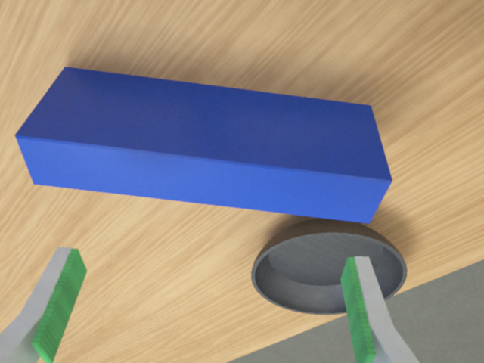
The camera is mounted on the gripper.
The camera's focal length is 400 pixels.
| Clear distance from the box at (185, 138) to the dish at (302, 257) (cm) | 4.6 |
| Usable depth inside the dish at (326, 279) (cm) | 1.8 |
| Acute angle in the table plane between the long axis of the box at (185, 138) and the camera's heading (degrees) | 87 |
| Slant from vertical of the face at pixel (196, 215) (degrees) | 90 |
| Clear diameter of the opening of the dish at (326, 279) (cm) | 9.8 |
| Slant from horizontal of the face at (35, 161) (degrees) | 0 |
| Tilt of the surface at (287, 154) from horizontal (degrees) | 90 |
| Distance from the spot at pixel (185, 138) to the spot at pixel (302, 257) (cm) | 15.5 |
